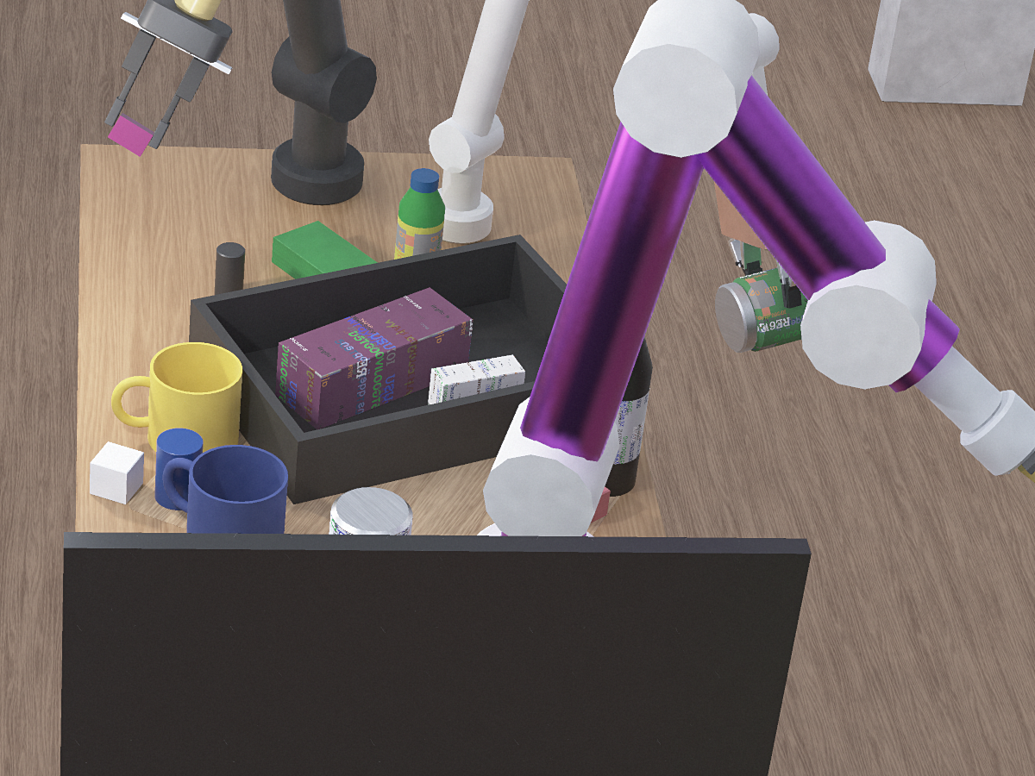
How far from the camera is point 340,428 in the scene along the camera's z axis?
9.287 feet

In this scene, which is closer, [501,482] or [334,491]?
[501,482]

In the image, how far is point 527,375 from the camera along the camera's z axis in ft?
10.05

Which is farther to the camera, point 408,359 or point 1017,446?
point 408,359

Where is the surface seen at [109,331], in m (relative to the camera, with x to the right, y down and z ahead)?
(-0.422, -0.058, 3.061)

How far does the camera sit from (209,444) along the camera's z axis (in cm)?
287.7

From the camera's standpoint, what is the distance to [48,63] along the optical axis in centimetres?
544.1

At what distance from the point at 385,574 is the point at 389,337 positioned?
27.27 inches

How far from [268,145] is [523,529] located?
106.08 inches

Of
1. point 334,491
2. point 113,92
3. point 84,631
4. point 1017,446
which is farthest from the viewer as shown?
point 113,92

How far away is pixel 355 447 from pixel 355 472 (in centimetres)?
3.1

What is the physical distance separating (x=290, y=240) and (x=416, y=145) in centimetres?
216.9

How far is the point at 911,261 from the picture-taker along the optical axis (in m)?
2.53

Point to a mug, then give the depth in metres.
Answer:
(189, 394), 2.839 metres

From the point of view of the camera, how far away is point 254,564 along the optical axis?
2.29 meters

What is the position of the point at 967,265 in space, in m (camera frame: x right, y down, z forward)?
(0.787, -0.213, 5.172)

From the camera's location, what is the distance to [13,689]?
158.05 inches

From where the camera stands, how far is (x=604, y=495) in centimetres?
286.2

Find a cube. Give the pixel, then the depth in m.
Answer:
(116, 472), 2.805 m
